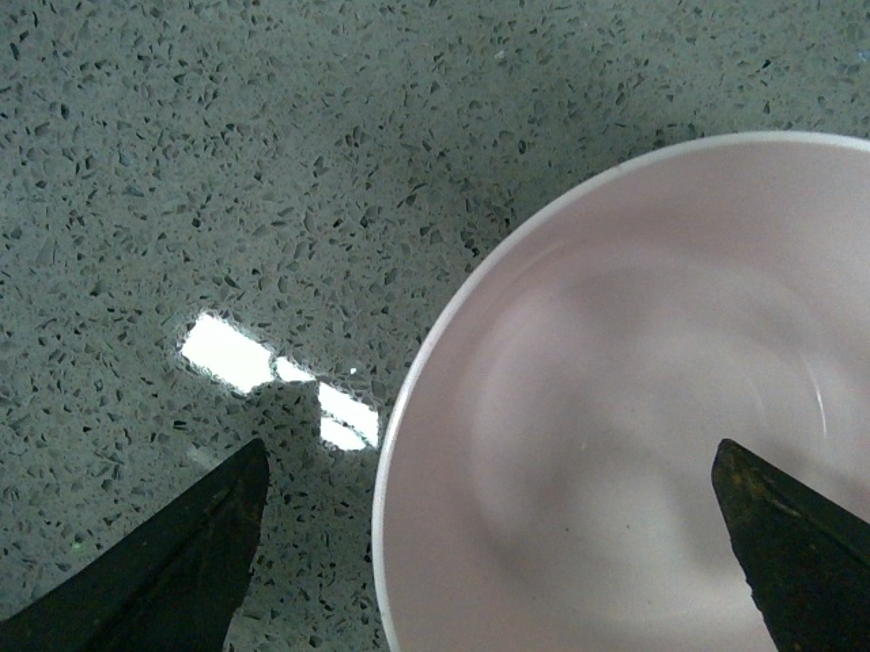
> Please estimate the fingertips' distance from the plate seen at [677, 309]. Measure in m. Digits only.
0.064
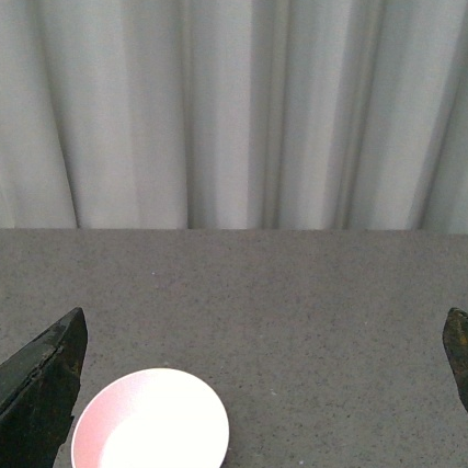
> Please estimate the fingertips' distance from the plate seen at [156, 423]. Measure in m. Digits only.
0.352
